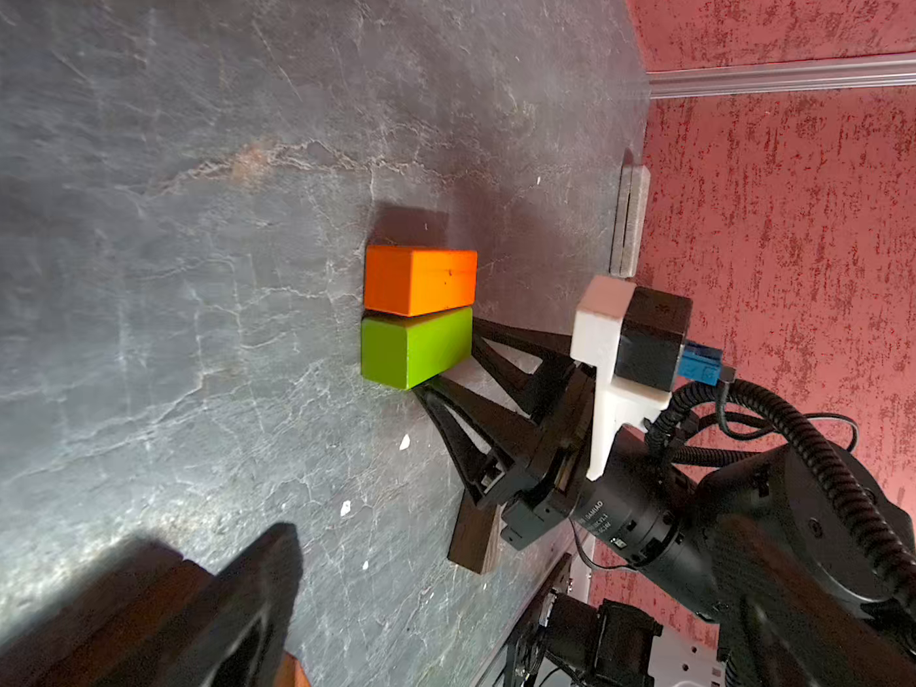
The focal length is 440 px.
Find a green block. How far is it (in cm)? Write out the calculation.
Location: (409, 350)
Edges: (415, 316), (420, 382)
Size in the image = sqrt((420 - 415)**2 + (382 - 316)**2) = 66 px
True size ~ 3.1 cm
Depth = focal length * true size / size in the image = 440 * 3.1 / 66 = 20.7 cm
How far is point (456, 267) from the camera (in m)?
0.237
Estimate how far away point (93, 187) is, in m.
0.122
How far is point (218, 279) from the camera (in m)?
0.155
